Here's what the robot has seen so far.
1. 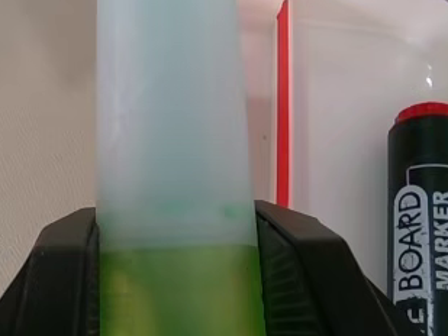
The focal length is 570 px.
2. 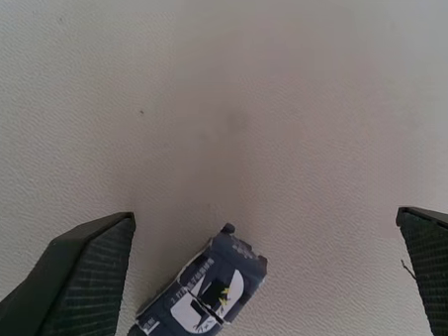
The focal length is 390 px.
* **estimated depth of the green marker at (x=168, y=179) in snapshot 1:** 9 cm
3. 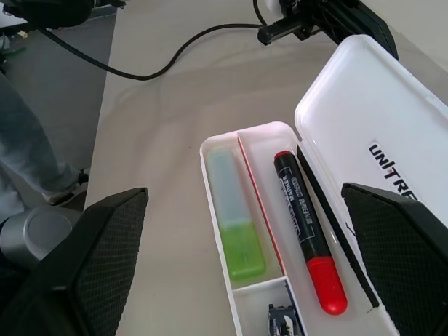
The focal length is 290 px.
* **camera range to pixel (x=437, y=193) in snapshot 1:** 15 cm
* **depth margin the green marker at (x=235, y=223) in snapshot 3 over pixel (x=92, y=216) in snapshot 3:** 14 cm
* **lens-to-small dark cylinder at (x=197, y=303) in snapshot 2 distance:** 9 cm
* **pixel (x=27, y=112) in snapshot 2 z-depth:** 11 cm
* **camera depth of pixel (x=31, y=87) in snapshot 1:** 16 cm
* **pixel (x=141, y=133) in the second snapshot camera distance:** 11 cm
